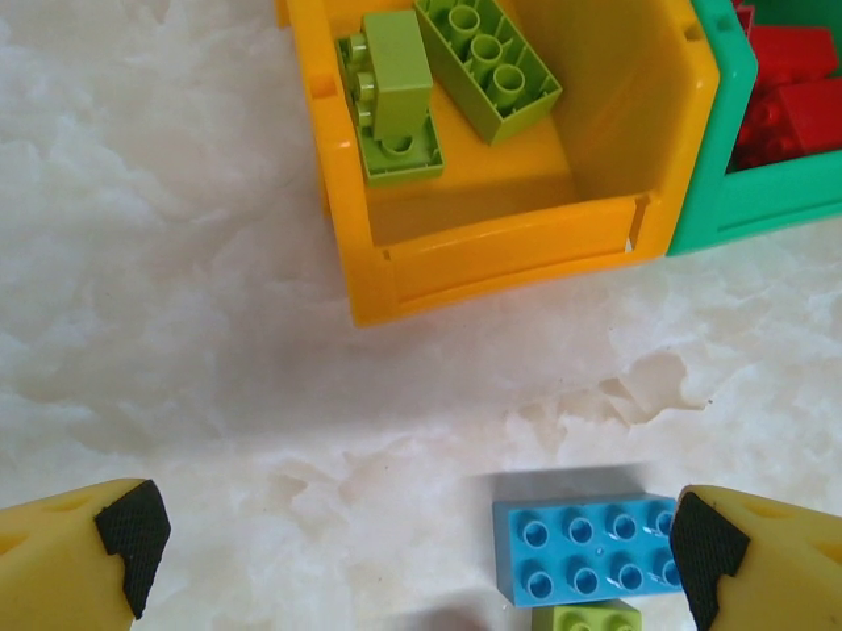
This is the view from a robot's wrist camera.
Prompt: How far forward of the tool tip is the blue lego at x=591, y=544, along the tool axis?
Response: It's 57 millimeters.

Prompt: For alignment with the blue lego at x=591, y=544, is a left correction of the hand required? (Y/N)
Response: N

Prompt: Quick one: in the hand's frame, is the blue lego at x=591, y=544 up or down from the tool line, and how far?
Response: Go 76 millimeters down.

